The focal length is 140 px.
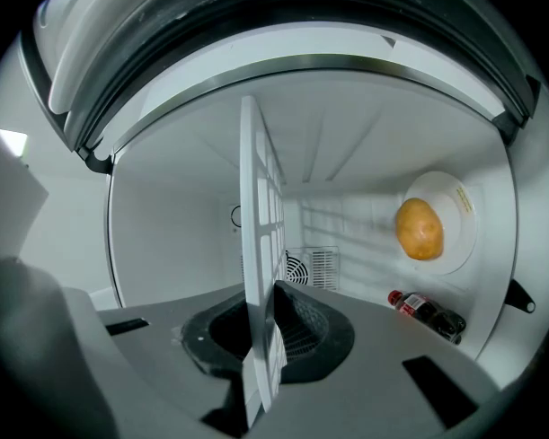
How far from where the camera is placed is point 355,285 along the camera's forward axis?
26.5 centimetres

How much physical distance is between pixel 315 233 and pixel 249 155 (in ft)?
0.797

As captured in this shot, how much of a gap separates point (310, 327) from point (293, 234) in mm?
224

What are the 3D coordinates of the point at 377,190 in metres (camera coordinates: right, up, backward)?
(0.227, 0.061, -0.253)

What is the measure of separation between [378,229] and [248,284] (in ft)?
0.996

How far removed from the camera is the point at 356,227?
0.267 metres

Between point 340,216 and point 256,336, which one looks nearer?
point 256,336

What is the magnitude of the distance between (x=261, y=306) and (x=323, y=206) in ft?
0.811

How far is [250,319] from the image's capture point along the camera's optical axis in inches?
2.87

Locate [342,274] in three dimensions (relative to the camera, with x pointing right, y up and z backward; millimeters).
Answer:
(151, -122, -272)

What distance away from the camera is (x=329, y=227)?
277 millimetres

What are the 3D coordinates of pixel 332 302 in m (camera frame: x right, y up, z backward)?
(0.033, -0.048, -0.068)

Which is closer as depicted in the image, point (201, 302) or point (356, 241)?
point (201, 302)

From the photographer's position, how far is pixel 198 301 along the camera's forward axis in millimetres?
65

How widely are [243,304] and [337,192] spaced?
0.274 meters

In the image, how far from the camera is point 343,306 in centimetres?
6.3

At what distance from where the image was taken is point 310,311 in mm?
66

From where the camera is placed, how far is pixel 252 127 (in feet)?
0.235

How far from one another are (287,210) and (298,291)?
8.29 inches

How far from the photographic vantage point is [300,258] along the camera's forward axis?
0.930ft

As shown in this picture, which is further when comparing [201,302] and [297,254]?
[297,254]
